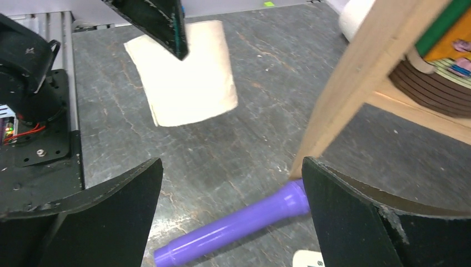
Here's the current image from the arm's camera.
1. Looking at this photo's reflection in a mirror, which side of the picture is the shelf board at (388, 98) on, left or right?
left
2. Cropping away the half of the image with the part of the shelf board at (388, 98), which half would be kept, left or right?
left
